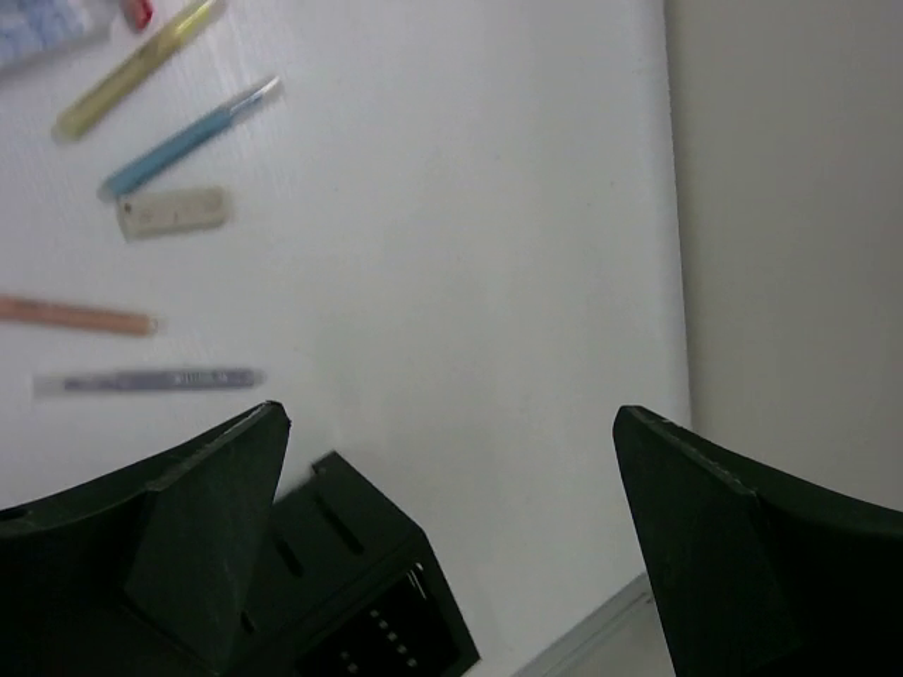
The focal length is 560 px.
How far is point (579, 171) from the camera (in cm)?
48.0
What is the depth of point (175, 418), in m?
0.338
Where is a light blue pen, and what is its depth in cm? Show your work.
Pixel: (220, 119)
Opposite edges: (102, 196), (278, 80)
Apparent span = sqrt((278 - 102)^2 + (196 - 80)^2) = 211 px
True span ≈ 12.2 cm
Distance = focal length * true span / apparent span = 560 * 12.2 / 211 = 32.4 cm
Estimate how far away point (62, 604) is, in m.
0.066
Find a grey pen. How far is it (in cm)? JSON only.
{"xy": [136, 380], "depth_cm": 32.3}
